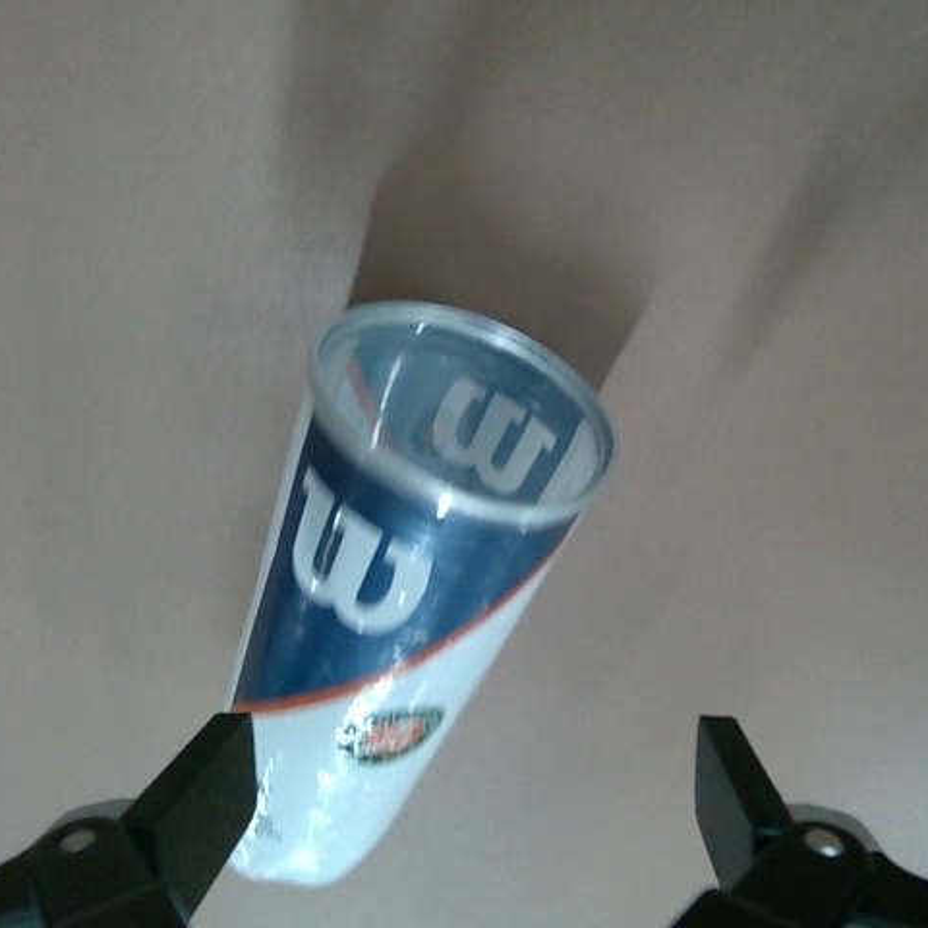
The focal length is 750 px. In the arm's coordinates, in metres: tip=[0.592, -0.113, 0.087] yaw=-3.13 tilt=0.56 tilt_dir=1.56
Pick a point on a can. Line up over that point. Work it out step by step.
Can: pixel (453, 449)
Spot straight below the gripper: (481, 653)
Offset right in the image ≈ -0.010 m
Offset up in the image ≈ 0.017 m
Image right, in the arm's axes = (cos(yaw), sin(yaw)) = (cos(-3.13), sin(-3.13)) = (-1.000, -0.012)
Image up, in the arm's axes = (-sin(yaw), cos(yaw)) = (0.012, -1.000)
Move = offset right * image right + offset up * image up = -0.010 * (-1.000, -0.012) + 0.017 * (0.012, -1.000) = (0.010, -0.017) m
Target = tip + move = (0.592, -0.113) + (0.010, -0.017) = (0.602, -0.130) m
Length of the move = sqrt(0.010^2 + (-0.017)^2) = 0.01972 m
Lined up already (within 0.02 m)? 0.01972 < 0.02, so yes
